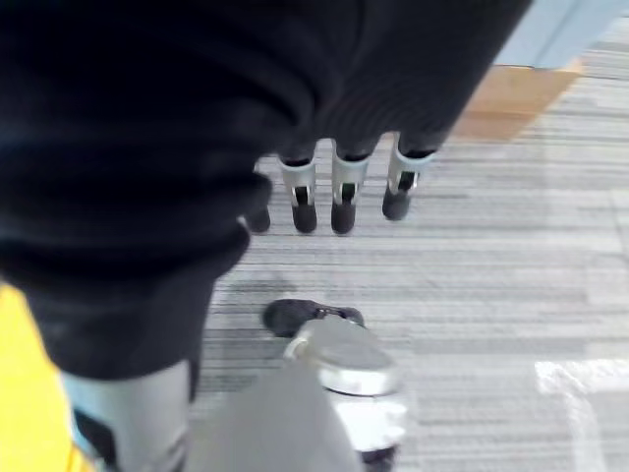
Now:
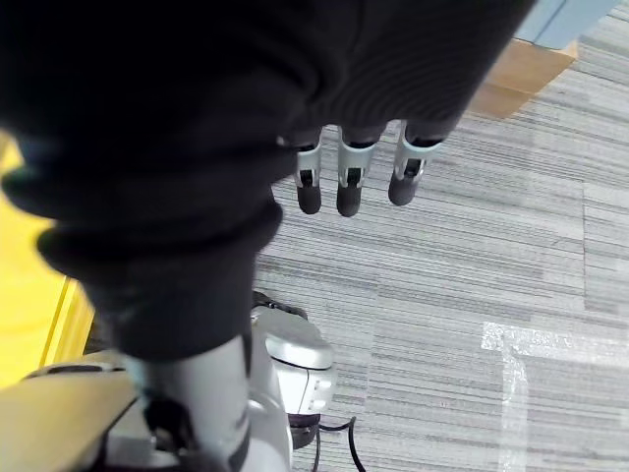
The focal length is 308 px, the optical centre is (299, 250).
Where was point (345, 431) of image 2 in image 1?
out of view
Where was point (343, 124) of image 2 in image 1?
on the gripper
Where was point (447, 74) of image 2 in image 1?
on the gripper
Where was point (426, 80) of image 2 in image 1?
on the gripper
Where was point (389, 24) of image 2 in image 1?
on the gripper
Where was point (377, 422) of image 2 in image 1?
out of view
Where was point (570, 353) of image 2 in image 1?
out of view
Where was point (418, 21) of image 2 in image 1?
on the gripper
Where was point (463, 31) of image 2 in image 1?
on the gripper
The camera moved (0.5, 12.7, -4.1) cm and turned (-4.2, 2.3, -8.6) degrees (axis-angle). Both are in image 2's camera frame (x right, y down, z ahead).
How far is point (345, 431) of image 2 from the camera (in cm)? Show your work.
Same point in image 1: out of view, so can't triangulate
Depth by eye ≈ 57.3 cm
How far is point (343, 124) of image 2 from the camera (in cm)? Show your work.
Same point in image 1: it moves with the camera, so can't triangulate
Depth by eye ≈ 9.6 cm
